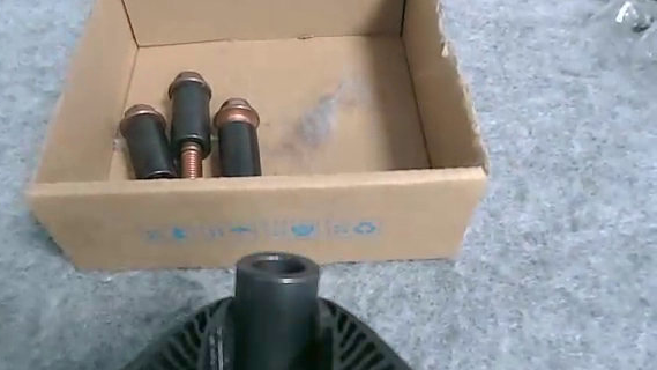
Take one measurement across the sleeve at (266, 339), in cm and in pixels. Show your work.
Actual span ≈ 2.0 cm
Edge pixels: (232, 339), (318, 339)
Apparent span = 318 - 232 = 86 px
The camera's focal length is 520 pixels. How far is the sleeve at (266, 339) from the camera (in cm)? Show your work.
Distance = focal length × actual span / apparent span = 520 × 2.0 / 86 = 12.1 cm
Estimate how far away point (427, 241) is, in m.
0.20
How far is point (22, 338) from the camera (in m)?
0.19
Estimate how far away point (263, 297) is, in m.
0.12
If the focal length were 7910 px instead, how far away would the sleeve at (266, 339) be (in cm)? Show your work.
Distance = focal length × actual span / apparent span = 7910 × 2.0 / 86 = 184.0 cm
